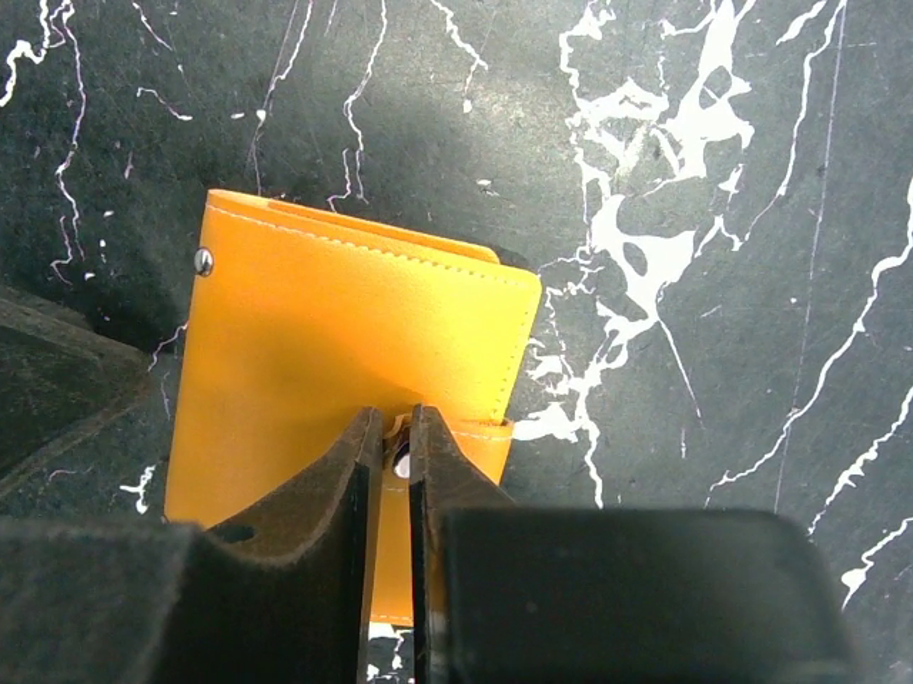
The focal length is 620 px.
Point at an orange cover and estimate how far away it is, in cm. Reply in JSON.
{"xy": [357, 314], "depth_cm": 14.2}
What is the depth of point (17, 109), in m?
0.141
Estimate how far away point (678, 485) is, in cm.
17.6
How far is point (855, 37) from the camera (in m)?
0.141
